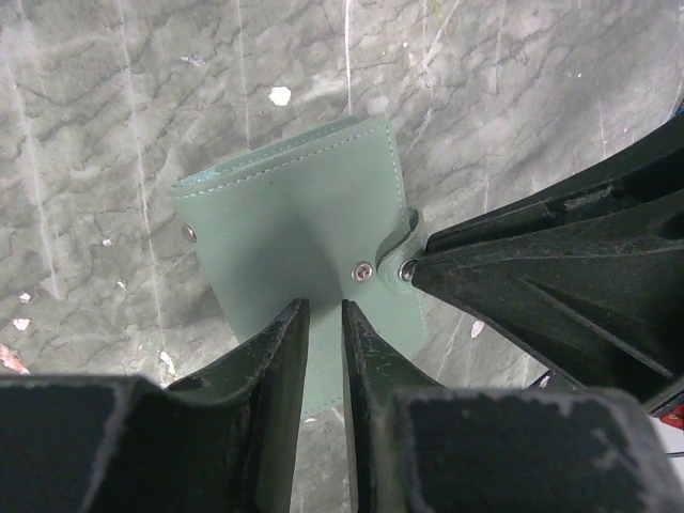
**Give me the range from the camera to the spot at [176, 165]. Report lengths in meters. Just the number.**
0.137

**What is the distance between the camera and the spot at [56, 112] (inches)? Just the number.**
4.7

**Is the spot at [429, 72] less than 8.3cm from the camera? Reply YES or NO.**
NO

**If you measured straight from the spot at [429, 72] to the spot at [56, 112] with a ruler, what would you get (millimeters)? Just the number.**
133

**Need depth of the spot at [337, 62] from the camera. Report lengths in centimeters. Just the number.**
15.1

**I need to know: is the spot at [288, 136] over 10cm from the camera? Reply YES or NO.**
YES

